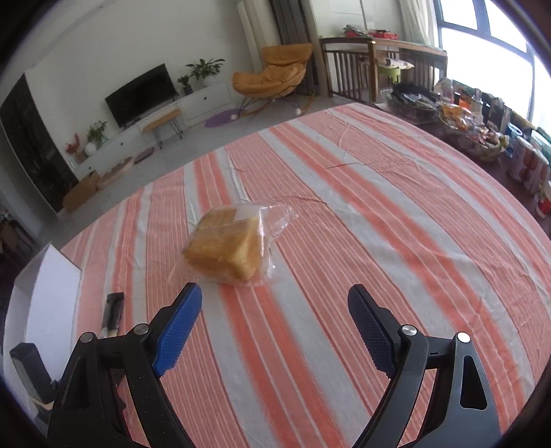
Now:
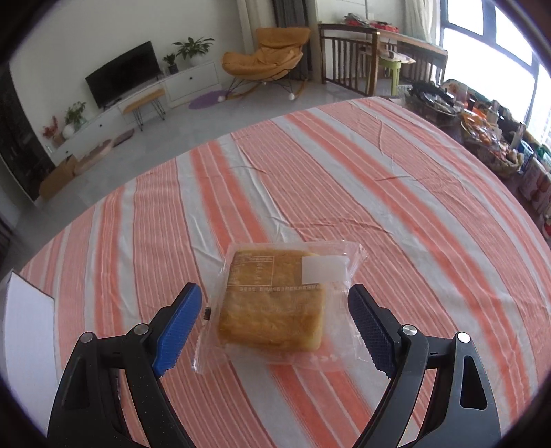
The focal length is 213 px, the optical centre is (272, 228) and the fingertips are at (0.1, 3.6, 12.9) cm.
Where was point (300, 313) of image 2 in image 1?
[230, 237]
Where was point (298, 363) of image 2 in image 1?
[237, 282]
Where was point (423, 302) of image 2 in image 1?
[350, 253]
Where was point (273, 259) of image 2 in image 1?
[223, 213]
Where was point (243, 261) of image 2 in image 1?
[207, 216]
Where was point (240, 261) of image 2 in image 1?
[206, 216]
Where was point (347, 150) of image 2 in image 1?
[309, 149]
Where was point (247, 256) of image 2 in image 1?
[210, 213]
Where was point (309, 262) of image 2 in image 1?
[242, 211]
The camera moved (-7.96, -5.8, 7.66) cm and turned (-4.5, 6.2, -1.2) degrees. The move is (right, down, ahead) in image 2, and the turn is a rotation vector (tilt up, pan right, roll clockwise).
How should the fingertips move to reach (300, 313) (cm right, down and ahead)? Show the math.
Same point in image 1: (230, 237)
Lens distortion: small
With the camera's turn undone = (230, 237) rotated by (4.5, -6.2, 1.2) degrees = (205, 219)
Shift in x = 205 - 300 = -95 px
Pixels from centre = 205 - 272 = -67 px
Depth = (focal length * move right - pixels from centre * move ahead) / shift = (213 * (-7.96) - (-67) * 7.66) / (-95) = (-1695.48 - (-513.22)) / (-95) = -1182.26 / (-95) = 12.4 cm
Right of the camera ~ 1.8 cm
Down from the camera ~ 5.3 cm
From the fingertips = (right, down, depth) - fingertips = (1.8, 5.3, 12.4) - (0.1, 3.6, 12.9) = (1.7, 1.7, -0.5) cm
Is that point where the fingertips would close? maybe
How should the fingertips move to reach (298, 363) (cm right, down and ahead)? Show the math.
Same point in image 1: (237, 282)
Lens distortion: too large to triangulate
Depth by eye ~ 14.3 cm
Right of the camera ~ 2.1 cm
Down from the camera ~ 10.7 cm
From the fingertips = (right, down, depth) - fingertips = (2.1, 10.7, 14.3) - (0.1, 3.6, 12.9) = (2.0, 7.1, 1.4) cm
Is that point where the fingertips would close? no
